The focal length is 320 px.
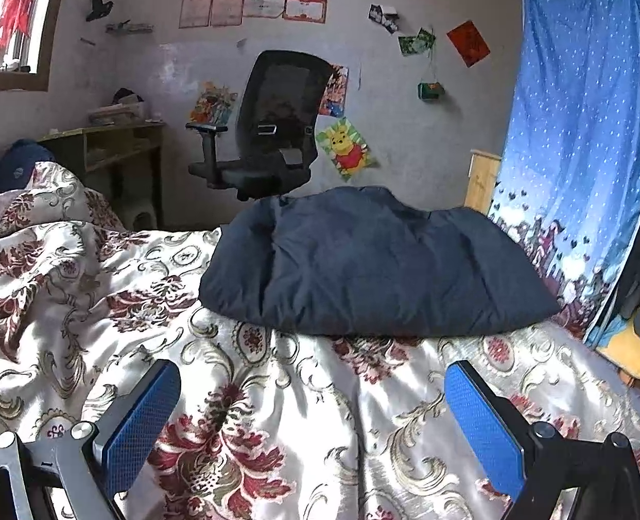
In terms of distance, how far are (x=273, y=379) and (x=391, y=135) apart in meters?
2.12

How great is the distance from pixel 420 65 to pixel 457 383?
2443 millimetres

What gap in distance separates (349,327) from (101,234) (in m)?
0.62

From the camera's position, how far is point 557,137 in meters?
0.83

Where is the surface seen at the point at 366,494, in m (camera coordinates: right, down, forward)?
(0.045, 0.219, 0.234)

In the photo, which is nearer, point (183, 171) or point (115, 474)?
point (115, 474)

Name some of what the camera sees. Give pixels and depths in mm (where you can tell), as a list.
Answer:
- floral bedspread (266, 429): 292 mm
- wooden desk (122, 145): 1175 mm
- blue dotted wardrobe curtain (586, 120)
- black office chair (266, 130): 1158 mm
- rumpled quilt (35, 233)
- dark navy padded garment (369, 264): 408 mm

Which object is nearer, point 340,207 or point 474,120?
point 340,207

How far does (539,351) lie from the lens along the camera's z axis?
1.206 feet

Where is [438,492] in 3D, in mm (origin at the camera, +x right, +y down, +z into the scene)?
(119, 226, 232)

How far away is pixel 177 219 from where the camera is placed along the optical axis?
2034 millimetres

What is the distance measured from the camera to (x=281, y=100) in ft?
3.76

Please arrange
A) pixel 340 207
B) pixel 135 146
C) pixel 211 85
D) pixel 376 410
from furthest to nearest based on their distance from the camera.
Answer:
1. pixel 211 85
2. pixel 135 146
3. pixel 340 207
4. pixel 376 410

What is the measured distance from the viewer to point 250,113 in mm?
1083

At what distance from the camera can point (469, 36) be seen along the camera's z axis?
1854 mm

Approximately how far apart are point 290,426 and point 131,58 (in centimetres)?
229.1

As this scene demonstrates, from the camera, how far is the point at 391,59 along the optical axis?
1.88 metres

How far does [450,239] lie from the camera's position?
0.47 m
